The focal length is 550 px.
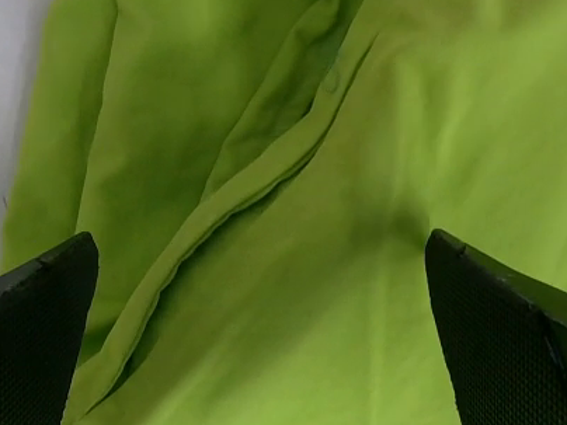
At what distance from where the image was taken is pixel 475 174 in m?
0.16

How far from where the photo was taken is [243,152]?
0.19 meters

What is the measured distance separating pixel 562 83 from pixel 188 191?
0.12 metres

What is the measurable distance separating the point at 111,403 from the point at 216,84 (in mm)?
105

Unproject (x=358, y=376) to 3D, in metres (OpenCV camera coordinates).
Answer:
(0.021, 0.049, 0.167)

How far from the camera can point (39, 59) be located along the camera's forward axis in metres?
0.17

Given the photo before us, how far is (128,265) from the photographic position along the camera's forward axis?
0.611ft

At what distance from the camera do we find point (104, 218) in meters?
0.18

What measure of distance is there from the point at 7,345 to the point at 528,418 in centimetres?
9.3

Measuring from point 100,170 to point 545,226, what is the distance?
14.8cm

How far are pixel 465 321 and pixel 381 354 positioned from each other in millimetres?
45

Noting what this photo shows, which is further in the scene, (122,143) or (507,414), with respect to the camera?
(122,143)

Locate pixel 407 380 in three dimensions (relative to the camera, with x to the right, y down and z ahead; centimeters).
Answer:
(3.7, 5.2, 17.4)

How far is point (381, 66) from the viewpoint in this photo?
14.9 centimetres

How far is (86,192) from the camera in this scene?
0.590ft

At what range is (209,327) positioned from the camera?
15.6cm

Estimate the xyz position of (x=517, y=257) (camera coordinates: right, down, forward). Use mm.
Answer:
(75, 15, 184)

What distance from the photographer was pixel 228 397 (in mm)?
157

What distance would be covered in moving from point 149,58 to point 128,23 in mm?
13

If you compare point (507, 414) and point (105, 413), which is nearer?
point (507, 414)

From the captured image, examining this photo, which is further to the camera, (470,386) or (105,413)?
(105,413)
